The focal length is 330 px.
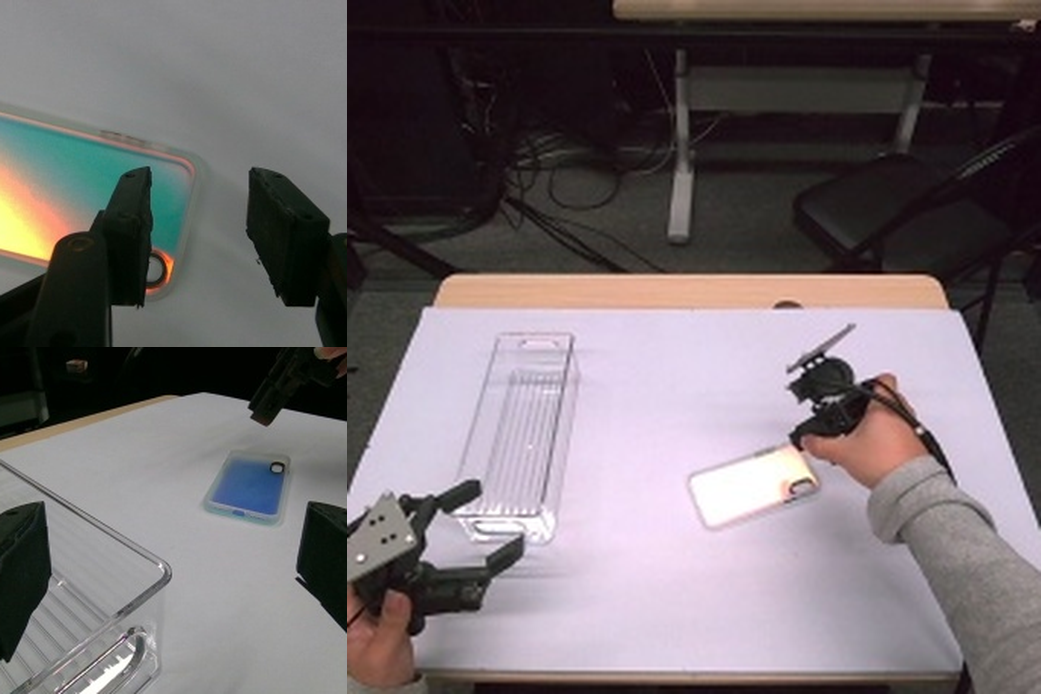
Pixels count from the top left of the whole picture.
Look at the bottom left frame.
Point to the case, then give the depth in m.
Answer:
(251, 487), 0.367 m

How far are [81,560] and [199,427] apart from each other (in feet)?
1.239

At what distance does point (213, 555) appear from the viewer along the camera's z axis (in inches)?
10.73

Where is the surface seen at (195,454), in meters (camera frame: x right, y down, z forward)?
(0.029, -0.088, 0.441)

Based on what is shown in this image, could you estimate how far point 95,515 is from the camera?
31.3 cm

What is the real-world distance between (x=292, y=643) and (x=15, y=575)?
18.2 cm

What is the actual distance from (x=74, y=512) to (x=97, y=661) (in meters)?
0.086

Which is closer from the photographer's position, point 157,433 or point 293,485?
point 293,485

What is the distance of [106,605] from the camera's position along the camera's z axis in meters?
0.217

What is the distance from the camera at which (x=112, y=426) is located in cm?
52.5

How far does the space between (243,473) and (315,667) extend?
247 mm

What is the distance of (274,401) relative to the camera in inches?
14.54

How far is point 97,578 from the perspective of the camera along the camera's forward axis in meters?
0.211

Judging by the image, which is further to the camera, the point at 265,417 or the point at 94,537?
the point at 265,417

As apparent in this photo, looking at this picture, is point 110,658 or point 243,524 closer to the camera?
point 110,658

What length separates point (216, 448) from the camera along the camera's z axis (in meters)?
0.460

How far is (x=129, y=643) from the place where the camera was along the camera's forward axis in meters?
0.144

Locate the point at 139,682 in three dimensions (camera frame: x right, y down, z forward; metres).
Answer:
(-0.018, 0.087, 0.174)
